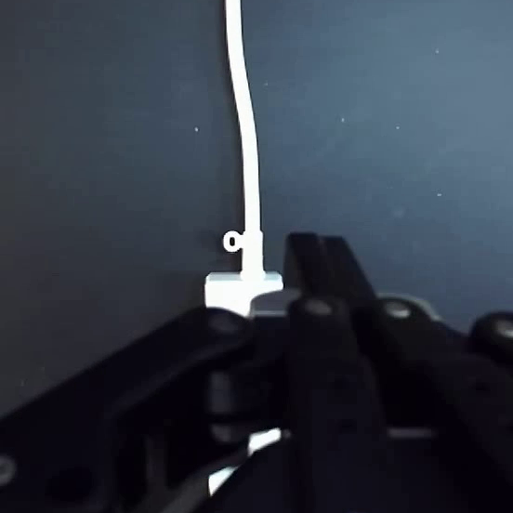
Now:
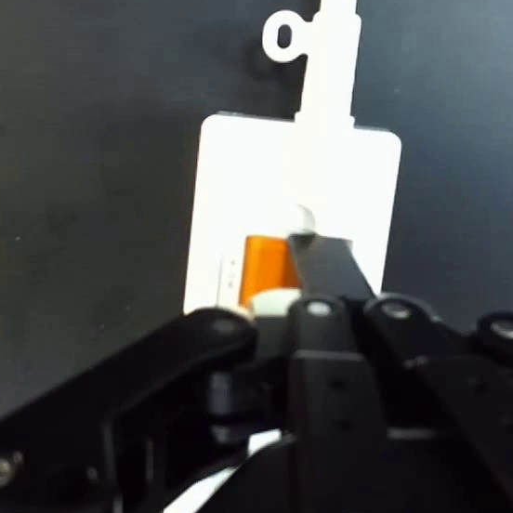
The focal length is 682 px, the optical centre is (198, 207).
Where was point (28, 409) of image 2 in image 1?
on the gripper
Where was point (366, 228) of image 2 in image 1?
hidden
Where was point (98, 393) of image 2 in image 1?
on the gripper
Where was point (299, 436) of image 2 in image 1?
on the gripper
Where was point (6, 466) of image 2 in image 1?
on the gripper
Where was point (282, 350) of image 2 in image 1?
on the gripper
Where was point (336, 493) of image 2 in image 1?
on the gripper
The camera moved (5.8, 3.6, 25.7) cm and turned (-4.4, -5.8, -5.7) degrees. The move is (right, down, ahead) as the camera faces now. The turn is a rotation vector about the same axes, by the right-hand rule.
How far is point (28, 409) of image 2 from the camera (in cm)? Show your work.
Match in image 1: it moves with the camera, so can't triangulate
Estimated depth ≈ 9.8 cm
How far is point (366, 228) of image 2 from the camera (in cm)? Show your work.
Match in image 1: hidden, so can't triangulate
Estimated depth ≈ 19.7 cm
